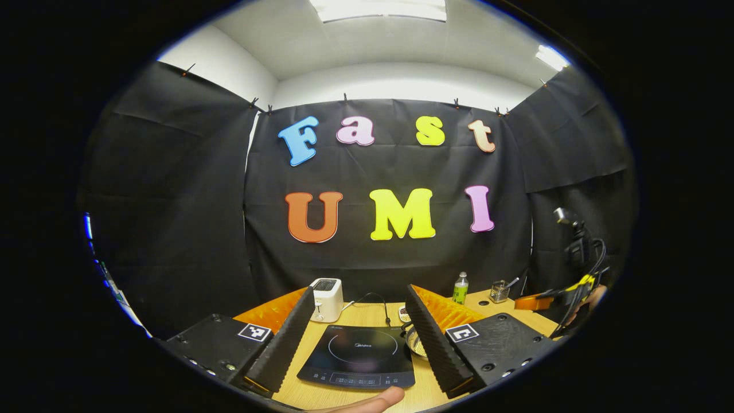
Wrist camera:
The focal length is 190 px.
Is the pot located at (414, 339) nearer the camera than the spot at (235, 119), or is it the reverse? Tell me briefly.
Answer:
Should be the pot located at (414, 339).
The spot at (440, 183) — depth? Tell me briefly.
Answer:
Close to 98.1 cm.
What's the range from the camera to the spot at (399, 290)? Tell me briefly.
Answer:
About 88.3 cm from the camera.
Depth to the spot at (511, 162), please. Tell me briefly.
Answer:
91.9 cm from the camera.
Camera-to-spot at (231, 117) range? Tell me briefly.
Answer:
It's 78.7 cm away.
